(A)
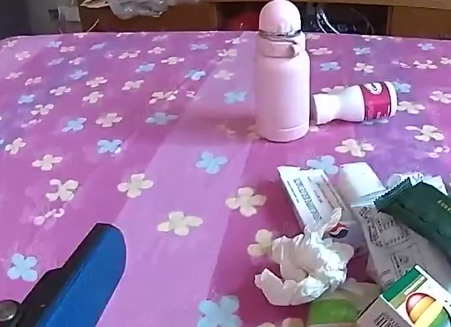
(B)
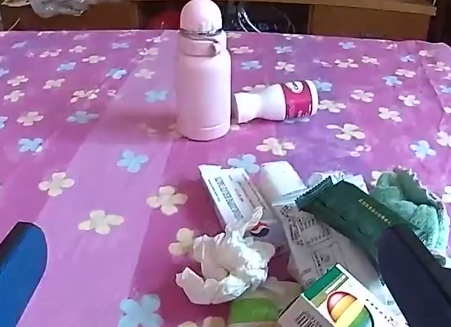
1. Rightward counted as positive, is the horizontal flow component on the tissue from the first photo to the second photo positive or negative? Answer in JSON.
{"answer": "negative"}
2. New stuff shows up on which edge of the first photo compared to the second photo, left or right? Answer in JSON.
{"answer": "left"}
